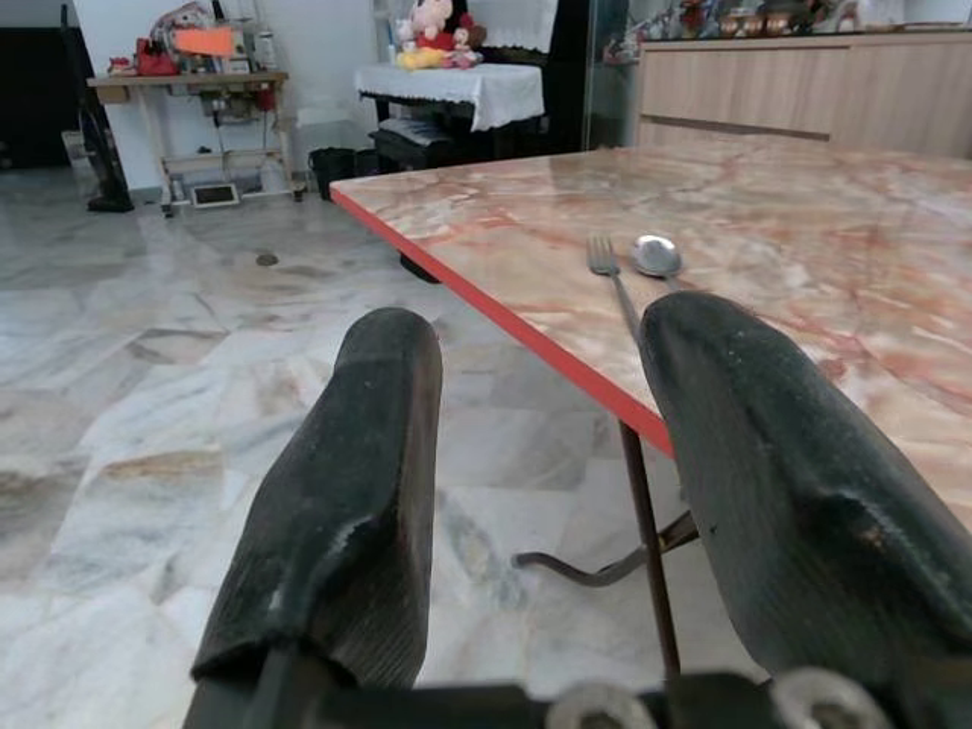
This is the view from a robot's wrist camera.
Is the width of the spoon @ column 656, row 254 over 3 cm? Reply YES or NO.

YES

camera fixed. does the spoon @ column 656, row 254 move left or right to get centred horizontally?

left

